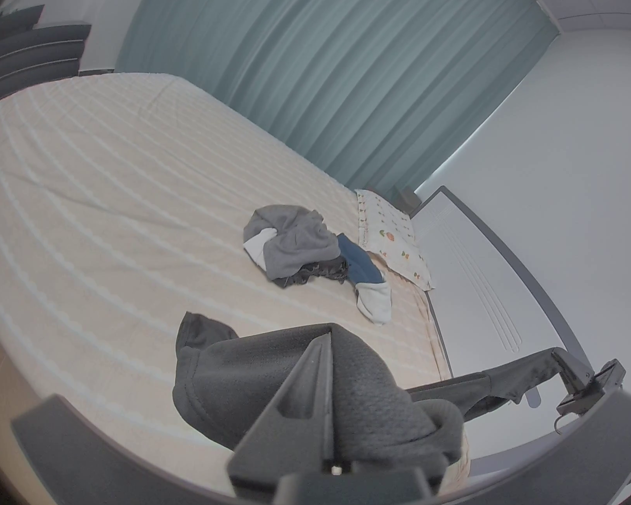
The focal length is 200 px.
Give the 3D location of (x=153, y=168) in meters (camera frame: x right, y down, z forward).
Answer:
(-0.458, -0.222, 0.453)

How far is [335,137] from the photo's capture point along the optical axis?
139.7 centimetres

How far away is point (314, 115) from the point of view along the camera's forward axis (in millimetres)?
1316

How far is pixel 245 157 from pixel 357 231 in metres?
0.610

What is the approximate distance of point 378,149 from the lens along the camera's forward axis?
1428mm

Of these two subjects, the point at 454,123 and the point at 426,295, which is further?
the point at 454,123

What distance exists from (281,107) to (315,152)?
44.4 centimetres

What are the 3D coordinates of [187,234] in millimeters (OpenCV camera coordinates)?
(-291, -37, 419)

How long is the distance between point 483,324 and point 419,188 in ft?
4.201

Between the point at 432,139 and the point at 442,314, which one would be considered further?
the point at 432,139

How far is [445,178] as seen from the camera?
125.0 cm

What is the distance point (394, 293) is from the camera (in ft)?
2.541

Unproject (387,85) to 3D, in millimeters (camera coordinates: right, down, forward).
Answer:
(489, -1182, 1096)

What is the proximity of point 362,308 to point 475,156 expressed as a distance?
52.37 inches

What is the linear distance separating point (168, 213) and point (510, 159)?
1.531 meters

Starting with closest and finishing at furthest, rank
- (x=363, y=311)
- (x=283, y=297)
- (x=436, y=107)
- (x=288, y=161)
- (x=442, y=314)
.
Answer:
(x=283, y=297), (x=363, y=311), (x=442, y=314), (x=288, y=161), (x=436, y=107)

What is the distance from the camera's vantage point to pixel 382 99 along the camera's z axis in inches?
45.82

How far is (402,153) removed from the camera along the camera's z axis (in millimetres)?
1421

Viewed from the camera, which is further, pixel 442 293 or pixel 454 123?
pixel 454 123

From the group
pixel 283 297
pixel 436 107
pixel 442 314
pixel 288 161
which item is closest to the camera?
pixel 283 297

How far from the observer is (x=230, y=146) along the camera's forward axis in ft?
2.538

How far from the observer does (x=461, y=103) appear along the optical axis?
1.054m

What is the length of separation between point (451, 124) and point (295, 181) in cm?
135.5
